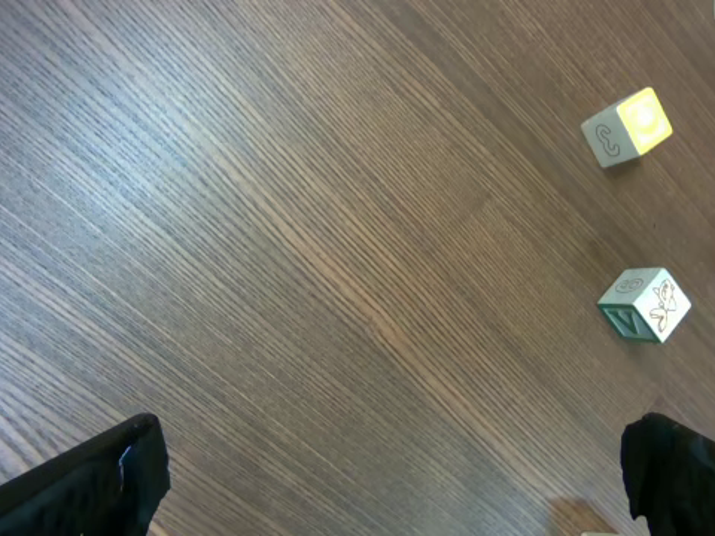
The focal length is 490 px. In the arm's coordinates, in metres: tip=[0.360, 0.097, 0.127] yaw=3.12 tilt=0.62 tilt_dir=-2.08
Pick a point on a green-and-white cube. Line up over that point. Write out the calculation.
Green-and-white cube: at (645, 304)
Where the gripper would land: (306, 362)
Gap right in the image ≈ 0.175 m
Gap up in the image ≈ 0.029 m
Image right, in the arm's axes = (cos(yaw), sin(yaw)) = (cos(3.12), sin(3.12)) = (-1.000, 0.022)
Image up, in the arm's axes = (-sin(yaw), cos(yaw)) = (-0.022, -1.000)
Move = gap right × image right + gap up × image up = 0.175 × (-1.000, 0.022) + 0.029 × (-0.022, -1.000) = (-0.176, -0.025) m
Goal = tip + move = (0.360, 0.097) + (-0.176, -0.025) = (0.184, 0.072) m
Length of the move = √((-0.176)² + (-0.025)²) = 0.178 m
Lined up to begin with (within 0.02 m)? 0.178 ≥ 0.02, so no
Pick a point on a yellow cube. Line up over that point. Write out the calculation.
Yellow cube: at (626, 127)
Where the gripper would land: (306, 362)
Gap right in the image ≈ 0.165 m
Gap up in the image ≈ 0.125 m
Image right, in the arm's axes = (cos(yaw), sin(yaw)) = (cos(3.12), sin(3.12)) = (-1.000, 0.022)
Image up, in the arm's axes = (-sin(yaw), cos(yaw)) = (-0.022, -1.000)
Move = gap right × image right + gap up × image up = 0.165 × (-1.000, 0.022) + 0.125 × (-0.022, -1.000) = (-0.168, -0.121) m
Goal = tip + move = (0.360, 0.097) + (-0.168, -0.121) = (0.192, -0.024) m
Length of the move = √((-0.168)² + (-0.121)²) = 0.207 m
Lined up to begin with (within 0.02 m)? 0.207 ≥ 0.02, so no
